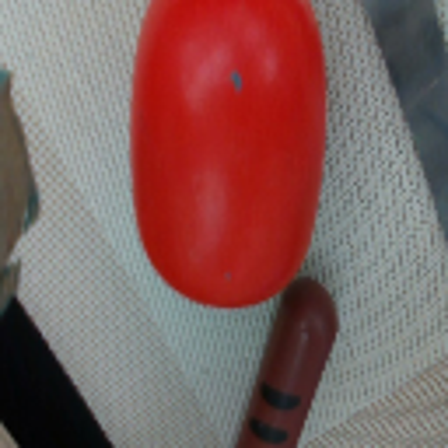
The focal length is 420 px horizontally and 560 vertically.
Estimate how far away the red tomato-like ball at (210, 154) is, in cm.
9.6
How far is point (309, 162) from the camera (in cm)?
9.7
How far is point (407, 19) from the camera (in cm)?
11.1
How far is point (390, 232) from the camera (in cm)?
13.1
